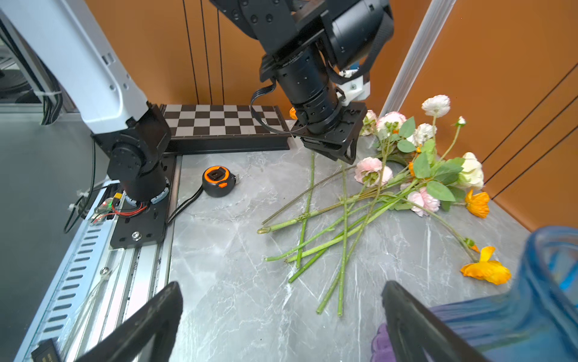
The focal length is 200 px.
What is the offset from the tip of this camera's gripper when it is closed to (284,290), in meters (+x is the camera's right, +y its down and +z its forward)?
(0.005, 0.104, 0.197)

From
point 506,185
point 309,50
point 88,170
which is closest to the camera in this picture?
point 309,50

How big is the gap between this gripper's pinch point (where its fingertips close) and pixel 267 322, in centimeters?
21.0

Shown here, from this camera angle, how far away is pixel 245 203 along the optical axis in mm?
389

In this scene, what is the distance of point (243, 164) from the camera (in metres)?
0.464

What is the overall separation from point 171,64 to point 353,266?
607mm

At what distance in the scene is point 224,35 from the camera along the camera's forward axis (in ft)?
1.695

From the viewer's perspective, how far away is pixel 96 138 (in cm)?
26.0

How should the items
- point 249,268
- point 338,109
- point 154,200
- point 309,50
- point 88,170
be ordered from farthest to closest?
point 88,170, point 154,200, point 249,268, point 338,109, point 309,50

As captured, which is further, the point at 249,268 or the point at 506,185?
the point at 506,185

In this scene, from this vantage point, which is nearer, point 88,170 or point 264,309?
point 264,309

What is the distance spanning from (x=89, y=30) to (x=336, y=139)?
29.6 centimetres

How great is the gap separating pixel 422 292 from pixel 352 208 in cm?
16.3

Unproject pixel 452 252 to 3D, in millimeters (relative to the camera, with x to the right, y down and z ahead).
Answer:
(316, 134, 375)

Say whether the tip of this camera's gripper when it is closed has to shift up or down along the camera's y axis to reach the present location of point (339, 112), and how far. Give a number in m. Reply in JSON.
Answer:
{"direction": "up", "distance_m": 0.128}

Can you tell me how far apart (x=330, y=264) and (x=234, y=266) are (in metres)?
0.152

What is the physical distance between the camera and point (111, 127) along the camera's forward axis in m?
0.252

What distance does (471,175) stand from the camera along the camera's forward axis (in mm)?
437

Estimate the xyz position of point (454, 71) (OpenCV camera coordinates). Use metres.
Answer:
(0.502, -0.278, 0.587)

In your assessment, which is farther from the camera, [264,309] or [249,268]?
[249,268]

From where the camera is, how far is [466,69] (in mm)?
559

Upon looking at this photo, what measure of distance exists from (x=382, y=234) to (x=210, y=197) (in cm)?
33.1

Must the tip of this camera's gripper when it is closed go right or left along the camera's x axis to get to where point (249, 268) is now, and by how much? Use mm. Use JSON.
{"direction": "left", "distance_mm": 48}

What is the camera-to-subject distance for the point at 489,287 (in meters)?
0.336

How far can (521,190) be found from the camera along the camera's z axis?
0.477 metres

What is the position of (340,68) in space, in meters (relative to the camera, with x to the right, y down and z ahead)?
(0.063, -0.106, 0.217)

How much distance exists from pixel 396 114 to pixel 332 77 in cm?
39.0
